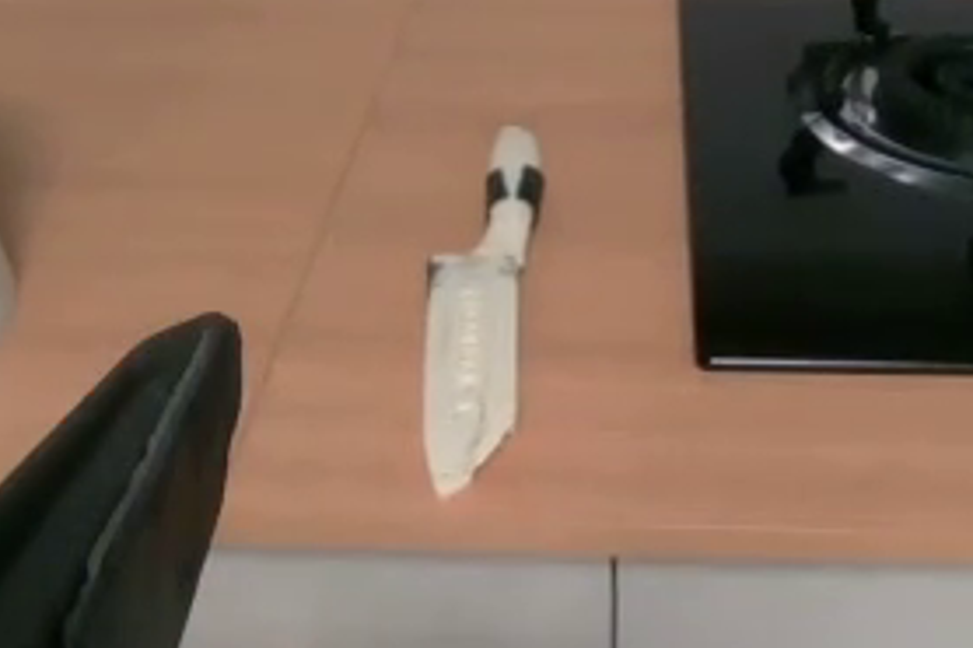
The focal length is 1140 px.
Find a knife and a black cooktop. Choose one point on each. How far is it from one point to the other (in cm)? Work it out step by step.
Knife: pixel (470, 278), depth: about 53.4 cm
Black cooktop: pixel (890, 260), depth: about 55.6 cm
Offset across the image: about 20.3 cm
Depth offset = 55.6 - 53.4 = 2.2 cm
Straight-line distance = sqrt(offset across the image^2 + depth offset^2) = sqrt(20.3^2 + 2.2^2) = 20.4 cm
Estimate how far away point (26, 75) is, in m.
0.727
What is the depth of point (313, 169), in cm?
63.6
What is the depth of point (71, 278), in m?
0.562
